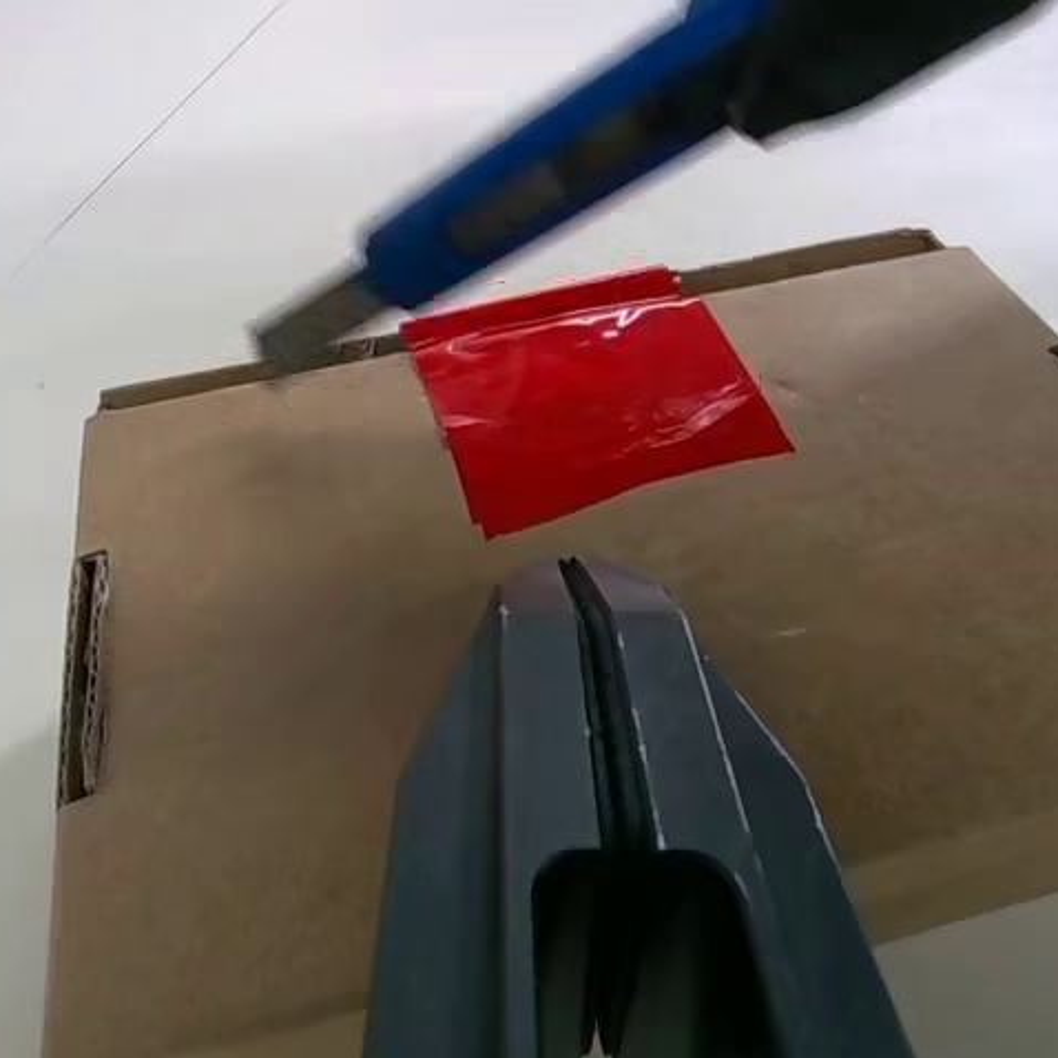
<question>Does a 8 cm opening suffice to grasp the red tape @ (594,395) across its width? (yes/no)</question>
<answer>yes</answer>
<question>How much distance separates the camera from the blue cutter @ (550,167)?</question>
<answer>Maybe 12.7 cm.</answer>
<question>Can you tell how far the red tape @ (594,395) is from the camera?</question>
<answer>About 13.7 cm.</answer>
